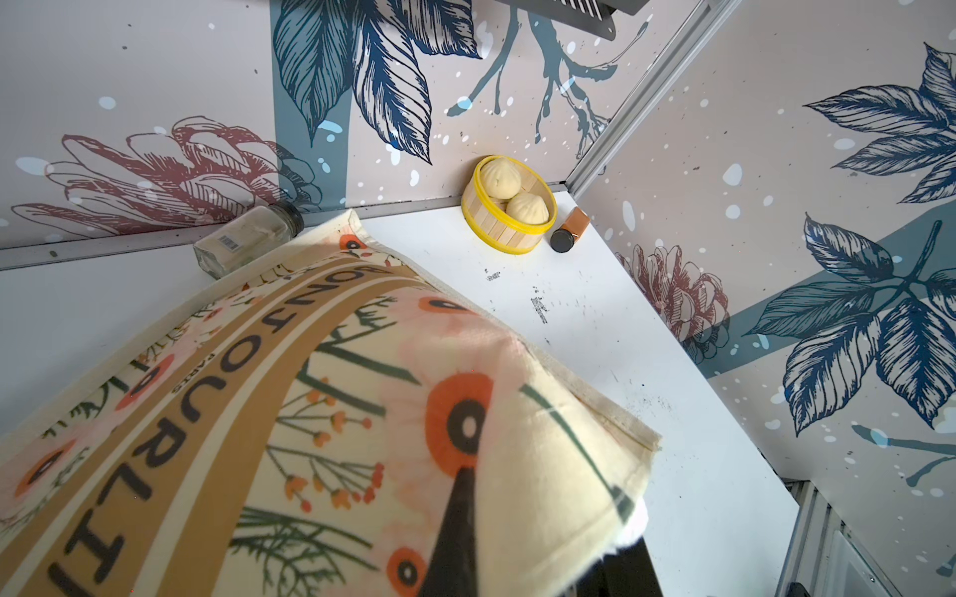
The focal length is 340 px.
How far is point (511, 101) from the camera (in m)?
0.54
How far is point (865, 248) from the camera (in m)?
0.50
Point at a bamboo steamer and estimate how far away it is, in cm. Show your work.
Location: (513, 237)
Endpoints: (471, 176), (543, 234)
Span in pixels = √((543 - 471)² + (234 - 176)²) = 92 px
Physical span ≈ 15.0 cm
Distance = focal length × physical span / span in pixels = 340 × 15.0 / 92 = 55.4 cm
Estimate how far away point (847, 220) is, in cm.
50.9
